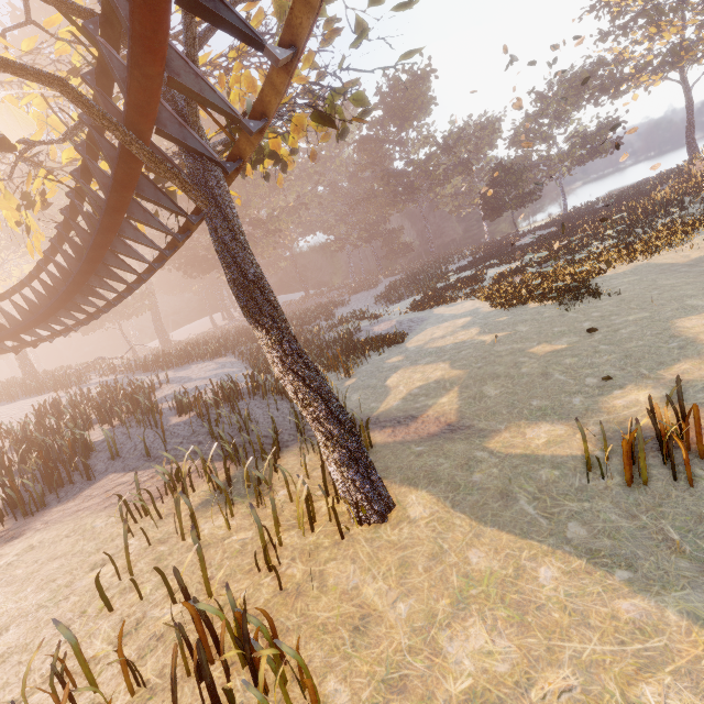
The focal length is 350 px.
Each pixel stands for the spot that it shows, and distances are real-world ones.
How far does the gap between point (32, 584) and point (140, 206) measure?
23.4ft

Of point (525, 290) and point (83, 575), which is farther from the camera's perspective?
point (525, 290)

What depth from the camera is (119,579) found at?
19.4 feet

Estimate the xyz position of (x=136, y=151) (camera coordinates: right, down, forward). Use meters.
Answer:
(-2.65, -2.48, 4.34)

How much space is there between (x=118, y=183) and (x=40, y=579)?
22.9ft

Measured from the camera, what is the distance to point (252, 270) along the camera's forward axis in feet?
17.9

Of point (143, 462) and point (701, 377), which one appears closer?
point (701, 377)

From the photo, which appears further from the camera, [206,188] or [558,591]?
[206,188]

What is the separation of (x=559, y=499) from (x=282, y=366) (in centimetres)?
506

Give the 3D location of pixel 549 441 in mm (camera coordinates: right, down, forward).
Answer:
(4104, 1863, 7316)

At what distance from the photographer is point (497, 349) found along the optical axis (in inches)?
503

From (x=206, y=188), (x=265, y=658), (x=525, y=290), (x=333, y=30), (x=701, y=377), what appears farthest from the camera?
(x=525, y=290)

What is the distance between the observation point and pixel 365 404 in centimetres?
1219

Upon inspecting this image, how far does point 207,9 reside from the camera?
337 centimetres

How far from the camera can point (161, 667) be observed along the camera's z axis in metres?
4.38

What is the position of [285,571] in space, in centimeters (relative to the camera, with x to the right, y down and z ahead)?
(-104, 343, 550)

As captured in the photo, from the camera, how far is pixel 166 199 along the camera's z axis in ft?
21.1

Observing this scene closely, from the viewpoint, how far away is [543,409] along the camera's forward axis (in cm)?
845

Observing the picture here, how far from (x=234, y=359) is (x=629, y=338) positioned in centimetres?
2447

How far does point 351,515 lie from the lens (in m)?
6.24

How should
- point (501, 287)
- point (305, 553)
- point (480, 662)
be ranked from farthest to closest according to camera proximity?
point (501, 287), point (305, 553), point (480, 662)

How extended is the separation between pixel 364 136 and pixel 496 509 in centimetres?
5734

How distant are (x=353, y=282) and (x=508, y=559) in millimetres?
74288
